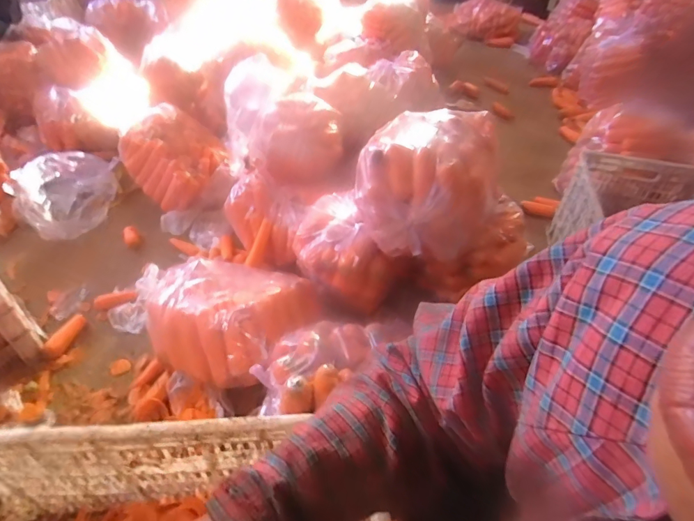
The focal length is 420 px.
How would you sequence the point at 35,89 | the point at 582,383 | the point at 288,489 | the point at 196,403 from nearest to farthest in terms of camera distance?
1. the point at 582,383
2. the point at 288,489
3. the point at 196,403
4. the point at 35,89

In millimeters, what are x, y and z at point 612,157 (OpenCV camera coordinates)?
(701, -274, 1125)

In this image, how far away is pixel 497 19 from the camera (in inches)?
94.67

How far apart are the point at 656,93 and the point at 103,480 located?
2140 millimetres

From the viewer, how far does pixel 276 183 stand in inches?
48.45

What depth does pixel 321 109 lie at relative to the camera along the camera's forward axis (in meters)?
1.186

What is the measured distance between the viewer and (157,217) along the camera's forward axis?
1.243m

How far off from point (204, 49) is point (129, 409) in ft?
4.077

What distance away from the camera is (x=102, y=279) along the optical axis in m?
1.117

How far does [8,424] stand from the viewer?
0.810 m

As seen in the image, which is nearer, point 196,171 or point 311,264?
point 311,264

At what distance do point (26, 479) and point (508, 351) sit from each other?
0.688 metres

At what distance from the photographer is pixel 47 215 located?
1210 mm

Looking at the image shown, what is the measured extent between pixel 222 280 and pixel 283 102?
0.527 m

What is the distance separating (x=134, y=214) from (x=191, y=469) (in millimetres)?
875

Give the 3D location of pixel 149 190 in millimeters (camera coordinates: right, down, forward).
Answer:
(-597, -213, 1259)

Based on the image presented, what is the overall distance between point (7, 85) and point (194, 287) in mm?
1284

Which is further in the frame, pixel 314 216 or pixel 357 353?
pixel 314 216

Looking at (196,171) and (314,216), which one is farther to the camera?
(196,171)

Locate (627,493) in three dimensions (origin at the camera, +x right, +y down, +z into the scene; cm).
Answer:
(13.2, 11.0, 20.3)

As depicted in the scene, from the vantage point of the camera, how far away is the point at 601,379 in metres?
0.203

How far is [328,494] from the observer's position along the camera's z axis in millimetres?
304

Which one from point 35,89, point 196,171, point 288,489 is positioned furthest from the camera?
point 35,89
